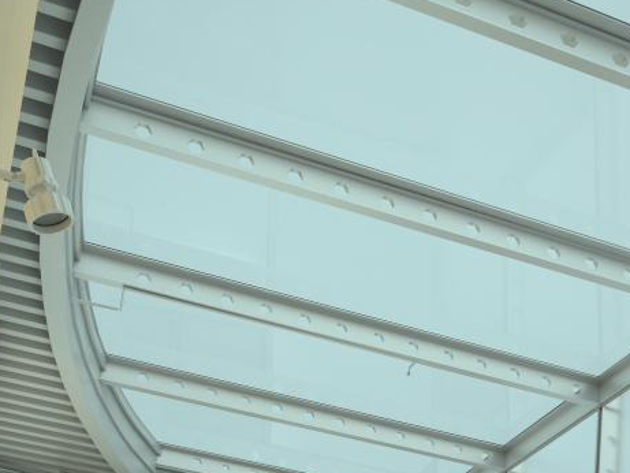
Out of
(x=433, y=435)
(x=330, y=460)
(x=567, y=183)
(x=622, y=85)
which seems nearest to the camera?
(x=622, y=85)

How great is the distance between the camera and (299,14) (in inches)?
263

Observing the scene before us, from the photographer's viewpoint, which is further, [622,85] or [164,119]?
[164,119]

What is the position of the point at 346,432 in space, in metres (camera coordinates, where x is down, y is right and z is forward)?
(1.71, 0.26, 10.70)

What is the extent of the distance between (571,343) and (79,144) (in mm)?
4009

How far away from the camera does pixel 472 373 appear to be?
9.44m

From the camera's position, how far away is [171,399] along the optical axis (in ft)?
35.8

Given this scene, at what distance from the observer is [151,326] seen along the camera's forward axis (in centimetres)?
974

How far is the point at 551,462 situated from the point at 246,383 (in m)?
2.79

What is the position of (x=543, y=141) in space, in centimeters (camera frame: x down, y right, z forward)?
(-54, 135, 732)

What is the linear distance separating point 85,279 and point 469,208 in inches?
110

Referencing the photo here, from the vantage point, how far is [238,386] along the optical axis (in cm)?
1051

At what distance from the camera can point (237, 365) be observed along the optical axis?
10.2m

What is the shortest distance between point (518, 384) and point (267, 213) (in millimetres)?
2660

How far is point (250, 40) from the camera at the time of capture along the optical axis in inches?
271

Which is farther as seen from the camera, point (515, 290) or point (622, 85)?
point (515, 290)

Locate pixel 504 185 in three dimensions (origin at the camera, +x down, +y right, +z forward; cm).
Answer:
(-31, 119, 771)

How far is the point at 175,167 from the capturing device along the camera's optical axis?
7.90 meters

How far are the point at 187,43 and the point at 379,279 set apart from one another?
2484 mm

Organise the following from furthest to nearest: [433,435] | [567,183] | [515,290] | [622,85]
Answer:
[433,435] > [515,290] > [567,183] > [622,85]

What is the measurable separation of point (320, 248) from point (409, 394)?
2357 mm

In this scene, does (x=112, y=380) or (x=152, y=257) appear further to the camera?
(x=112, y=380)

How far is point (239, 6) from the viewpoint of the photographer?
669 centimetres
